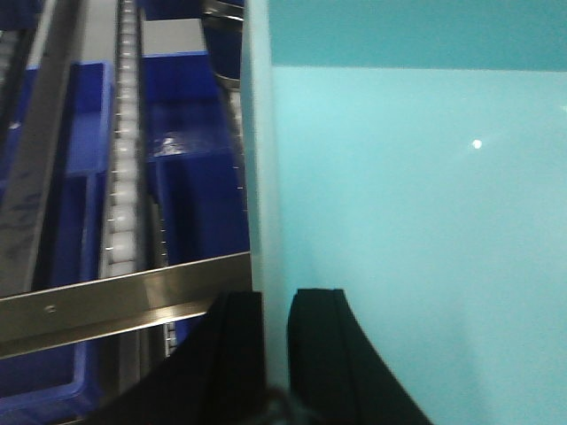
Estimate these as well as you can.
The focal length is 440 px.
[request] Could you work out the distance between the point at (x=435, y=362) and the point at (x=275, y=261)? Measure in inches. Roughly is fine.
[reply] approx 4 in
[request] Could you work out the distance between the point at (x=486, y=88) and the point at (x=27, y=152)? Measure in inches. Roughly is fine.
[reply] approx 17 in
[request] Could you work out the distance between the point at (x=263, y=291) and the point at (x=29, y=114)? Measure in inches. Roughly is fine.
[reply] approx 19 in
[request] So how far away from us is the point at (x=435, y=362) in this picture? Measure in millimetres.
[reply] Estimated at 168 mm.
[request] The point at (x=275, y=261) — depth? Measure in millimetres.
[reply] Maybe 109 mm.
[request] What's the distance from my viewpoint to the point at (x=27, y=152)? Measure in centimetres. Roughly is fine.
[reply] About 45 cm.
